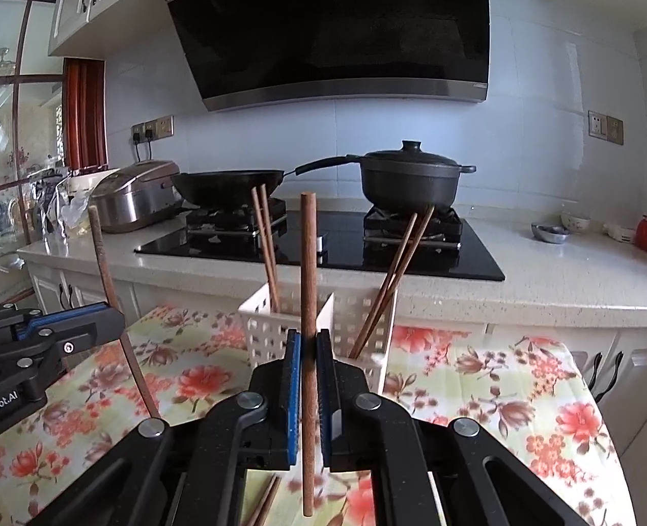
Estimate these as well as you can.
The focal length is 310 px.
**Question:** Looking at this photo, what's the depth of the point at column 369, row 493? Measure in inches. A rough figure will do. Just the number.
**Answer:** 10

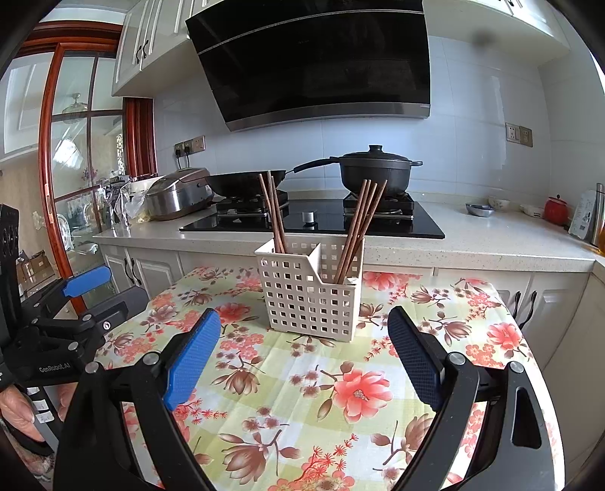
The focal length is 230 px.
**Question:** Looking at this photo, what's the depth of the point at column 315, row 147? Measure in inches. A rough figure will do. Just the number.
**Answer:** 39

